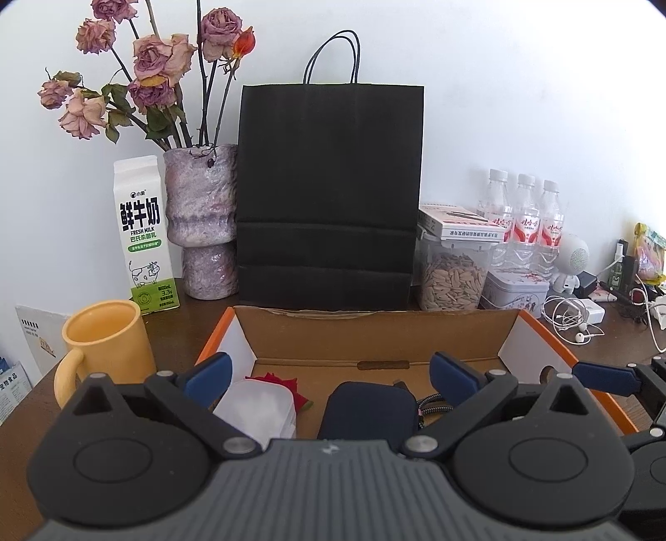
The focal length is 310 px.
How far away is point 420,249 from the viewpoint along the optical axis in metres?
0.449

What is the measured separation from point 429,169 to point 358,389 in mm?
397

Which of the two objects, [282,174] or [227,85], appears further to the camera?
[282,174]

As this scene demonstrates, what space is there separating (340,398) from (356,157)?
0.978ft

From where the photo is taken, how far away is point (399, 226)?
41.2cm

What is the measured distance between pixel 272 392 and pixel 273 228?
287mm

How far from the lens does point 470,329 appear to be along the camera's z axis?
0.320m

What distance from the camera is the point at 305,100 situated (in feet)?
1.211

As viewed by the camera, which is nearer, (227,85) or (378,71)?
(227,85)

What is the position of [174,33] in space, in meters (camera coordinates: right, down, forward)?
(-0.300, -0.469, 0.397)

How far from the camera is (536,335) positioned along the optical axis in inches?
10.94

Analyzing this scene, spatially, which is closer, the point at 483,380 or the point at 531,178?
the point at 483,380

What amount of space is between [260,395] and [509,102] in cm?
59.0

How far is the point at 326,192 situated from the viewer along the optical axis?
0.408 metres

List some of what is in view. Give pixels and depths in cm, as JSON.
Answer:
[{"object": "black paper bag", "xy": [330, 195], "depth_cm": 40.8}, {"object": "tabletop", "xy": [179, 325], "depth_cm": 39.8}, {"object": "milk carton", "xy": [143, 232], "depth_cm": 37.9}, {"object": "seed jar", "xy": [451, 276], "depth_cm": 43.0}]

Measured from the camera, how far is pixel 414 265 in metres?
0.475

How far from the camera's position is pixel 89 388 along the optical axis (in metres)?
0.069

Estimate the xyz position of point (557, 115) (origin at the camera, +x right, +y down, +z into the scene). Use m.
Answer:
(0.443, -0.318, 0.423)
